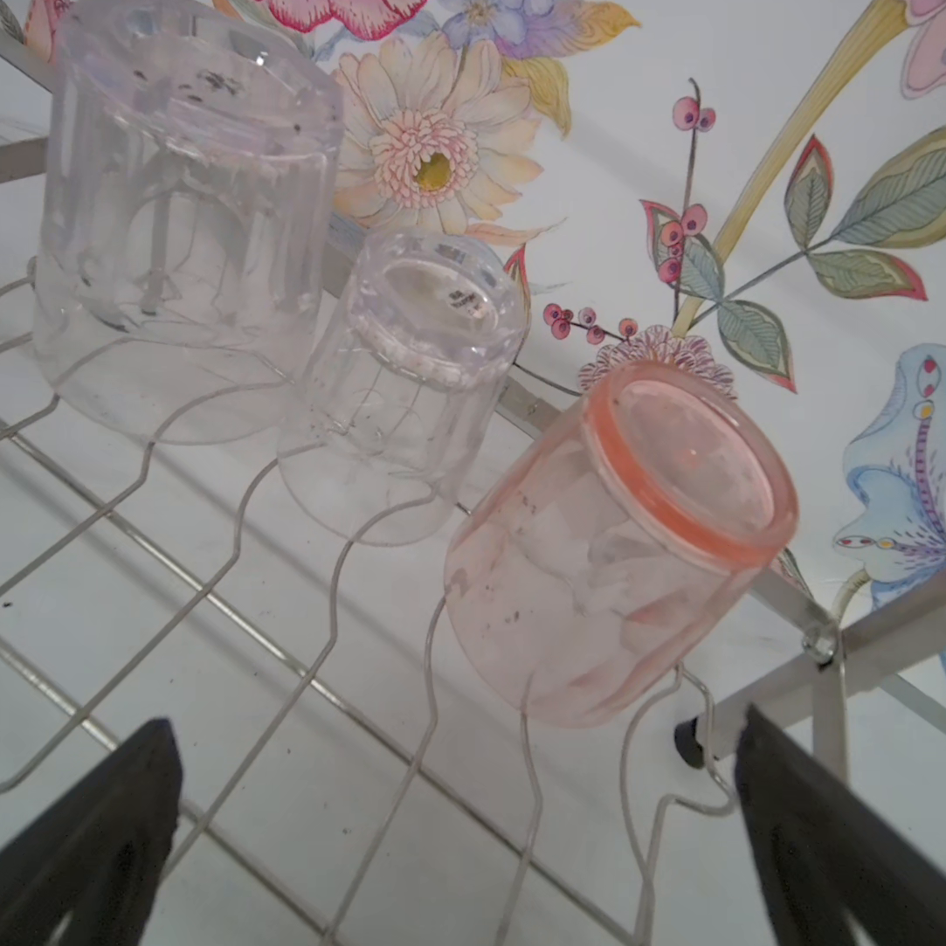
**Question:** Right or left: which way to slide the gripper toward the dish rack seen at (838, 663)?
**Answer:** right

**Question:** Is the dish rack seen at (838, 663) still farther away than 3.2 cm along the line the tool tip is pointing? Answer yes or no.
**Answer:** Yes.

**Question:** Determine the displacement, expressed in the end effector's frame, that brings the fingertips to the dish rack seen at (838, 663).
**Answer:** Right 12.5 cm / down 6.3 cm / forward 7.1 cm.

